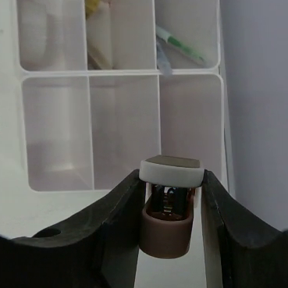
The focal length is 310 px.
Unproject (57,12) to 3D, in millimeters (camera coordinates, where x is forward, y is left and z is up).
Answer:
(320, 87, 134)

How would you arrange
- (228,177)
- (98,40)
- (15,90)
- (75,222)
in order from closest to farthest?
1. (75,222)
2. (15,90)
3. (98,40)
4. (228,177)

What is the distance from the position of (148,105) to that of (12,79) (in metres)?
0.141

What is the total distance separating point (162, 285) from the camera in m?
0.384

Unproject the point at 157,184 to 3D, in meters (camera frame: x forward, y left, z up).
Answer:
(0.118, -0.006, -0.015)

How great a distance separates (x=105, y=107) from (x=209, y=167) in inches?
5.57

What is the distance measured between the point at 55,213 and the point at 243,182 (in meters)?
0.261

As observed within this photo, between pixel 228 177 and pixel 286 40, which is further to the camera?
pixel 228 177

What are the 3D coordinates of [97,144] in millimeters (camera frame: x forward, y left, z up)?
(342, 49, 0)

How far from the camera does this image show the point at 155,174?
12.4cm

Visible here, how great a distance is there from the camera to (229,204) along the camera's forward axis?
95 mm

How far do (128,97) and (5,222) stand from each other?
17.1cm

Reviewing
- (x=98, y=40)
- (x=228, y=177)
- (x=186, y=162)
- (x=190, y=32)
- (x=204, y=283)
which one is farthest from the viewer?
(x=228, y=177)

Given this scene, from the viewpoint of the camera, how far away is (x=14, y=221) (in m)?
0.320

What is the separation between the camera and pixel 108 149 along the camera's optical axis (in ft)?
1.136

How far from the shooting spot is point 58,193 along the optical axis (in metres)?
0.334

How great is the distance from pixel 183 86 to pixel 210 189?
16.5cm

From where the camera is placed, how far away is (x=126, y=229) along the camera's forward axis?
8.0 centimetres

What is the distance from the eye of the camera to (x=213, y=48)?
0.245m

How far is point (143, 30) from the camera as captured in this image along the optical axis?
0.851 ft

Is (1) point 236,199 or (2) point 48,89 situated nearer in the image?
(2) point 48,89

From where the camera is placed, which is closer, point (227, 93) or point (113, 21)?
point (113, 21)
